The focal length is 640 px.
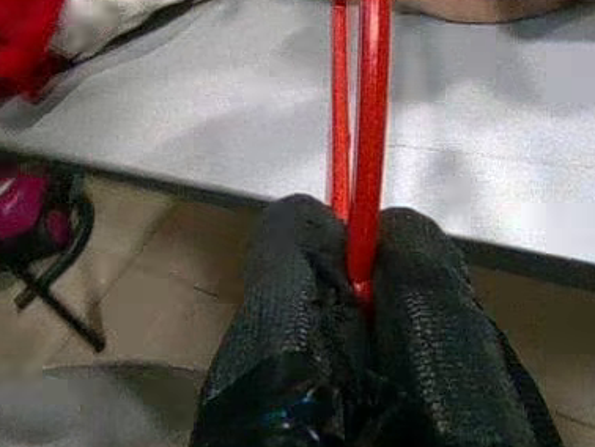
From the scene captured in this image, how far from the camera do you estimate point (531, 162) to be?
0.781 feet

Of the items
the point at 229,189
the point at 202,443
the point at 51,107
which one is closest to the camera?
the point at 202,443

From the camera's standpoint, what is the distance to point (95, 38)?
1.396 ft

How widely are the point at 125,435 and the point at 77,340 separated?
918 mm

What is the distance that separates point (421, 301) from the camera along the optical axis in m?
0.068

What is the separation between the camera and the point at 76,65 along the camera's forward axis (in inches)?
17.55

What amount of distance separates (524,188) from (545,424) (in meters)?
0.182

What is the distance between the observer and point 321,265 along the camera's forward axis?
7.3cm

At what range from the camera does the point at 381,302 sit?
7.2 cm

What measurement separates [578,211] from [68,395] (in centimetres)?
31.5

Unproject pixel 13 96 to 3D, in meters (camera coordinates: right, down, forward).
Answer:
(-0.205, -0.091, 0.452)

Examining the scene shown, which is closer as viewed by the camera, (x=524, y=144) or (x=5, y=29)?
(x=524, y=144)

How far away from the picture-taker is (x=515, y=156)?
24.3 centimetres

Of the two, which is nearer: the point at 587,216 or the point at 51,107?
the point at 587,216

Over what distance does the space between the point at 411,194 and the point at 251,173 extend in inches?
3.20

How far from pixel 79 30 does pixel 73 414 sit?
0.809 feet

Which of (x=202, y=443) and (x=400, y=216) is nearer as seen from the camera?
(x=202, y=443)

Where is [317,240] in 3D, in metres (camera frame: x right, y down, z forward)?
(0.002, 0.002, 0.078)

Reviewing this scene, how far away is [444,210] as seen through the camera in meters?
0.239

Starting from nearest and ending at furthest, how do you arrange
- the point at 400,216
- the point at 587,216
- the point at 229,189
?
the point at 400,216
the point at 587,216
the point at 229,189

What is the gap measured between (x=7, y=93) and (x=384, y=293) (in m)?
0.448

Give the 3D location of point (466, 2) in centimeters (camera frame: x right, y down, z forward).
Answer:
(8.0, -10.5, 29.6)

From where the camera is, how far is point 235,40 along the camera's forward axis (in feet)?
1.264
